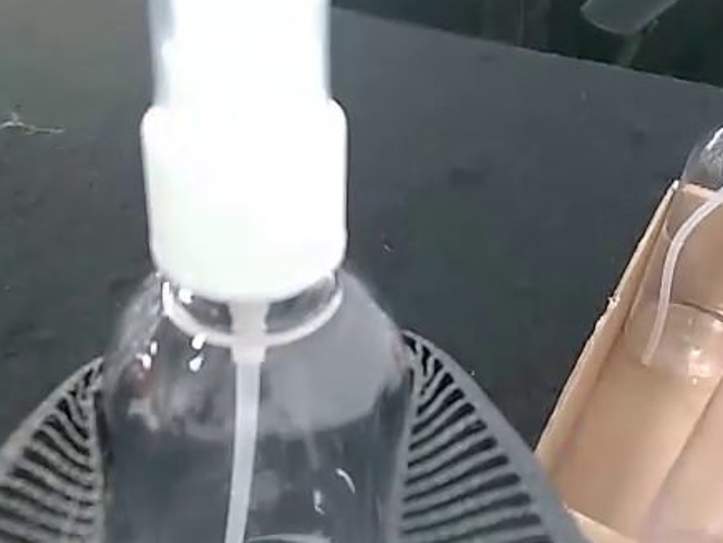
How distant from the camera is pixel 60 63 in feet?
1.47

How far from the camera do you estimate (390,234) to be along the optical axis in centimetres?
32.1

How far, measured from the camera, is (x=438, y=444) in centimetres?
10.1

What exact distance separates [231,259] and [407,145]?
290 millimetres

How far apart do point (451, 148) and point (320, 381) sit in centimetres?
27.8

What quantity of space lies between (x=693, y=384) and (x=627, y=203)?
0.09 metres

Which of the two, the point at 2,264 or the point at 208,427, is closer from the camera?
the point at 208,427

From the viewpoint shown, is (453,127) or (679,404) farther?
(453,127)

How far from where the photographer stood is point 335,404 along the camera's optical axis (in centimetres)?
10.4

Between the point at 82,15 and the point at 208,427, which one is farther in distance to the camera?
the point at 82,15

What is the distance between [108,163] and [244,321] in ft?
1.00

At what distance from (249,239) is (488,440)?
4.0 cm

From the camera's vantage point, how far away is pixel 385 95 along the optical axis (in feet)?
1.32

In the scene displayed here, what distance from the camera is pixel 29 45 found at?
0.47m

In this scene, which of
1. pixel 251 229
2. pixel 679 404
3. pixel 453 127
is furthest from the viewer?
pixel 453 127

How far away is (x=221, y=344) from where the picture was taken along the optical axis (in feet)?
0.32

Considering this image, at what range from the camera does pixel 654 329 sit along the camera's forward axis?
0.913ft

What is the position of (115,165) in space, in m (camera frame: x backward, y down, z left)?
(-0.373, -0.054, 0.125)

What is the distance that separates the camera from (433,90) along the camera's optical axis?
1.331ft

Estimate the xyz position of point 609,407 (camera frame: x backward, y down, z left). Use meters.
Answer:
(-0.270, 0.046, -0.084)

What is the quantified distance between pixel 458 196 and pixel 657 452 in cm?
13.3

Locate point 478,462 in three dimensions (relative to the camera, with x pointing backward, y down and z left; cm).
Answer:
(-9.7, 2.4, -1.4)

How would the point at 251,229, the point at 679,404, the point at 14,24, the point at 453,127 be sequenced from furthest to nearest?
the point at 14,24, the point at 453,127, the point at 679,404, the point at 251,229
